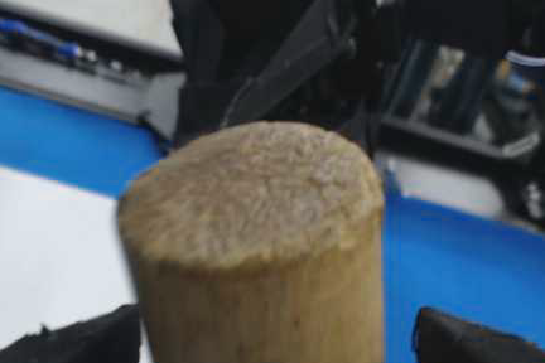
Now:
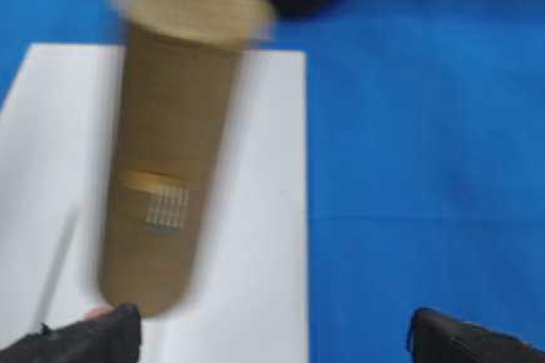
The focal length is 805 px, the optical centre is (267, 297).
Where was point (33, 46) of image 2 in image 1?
out of view
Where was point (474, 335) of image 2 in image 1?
on the gripper
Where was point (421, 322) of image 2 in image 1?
on the gripper
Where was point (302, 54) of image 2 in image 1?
hidden
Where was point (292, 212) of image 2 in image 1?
out of view
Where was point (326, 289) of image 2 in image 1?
out of view
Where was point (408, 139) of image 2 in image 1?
out of view
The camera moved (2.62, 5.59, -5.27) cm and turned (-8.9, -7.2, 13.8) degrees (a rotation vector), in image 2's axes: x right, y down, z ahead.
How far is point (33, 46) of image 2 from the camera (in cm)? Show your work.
In image 1: out of view, so can't triangulate
Depth ~ 66.3 cm
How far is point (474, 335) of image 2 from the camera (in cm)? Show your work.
In image 1: it moves with the camera, so can't triangulate
Depth ~ 13.8 cm
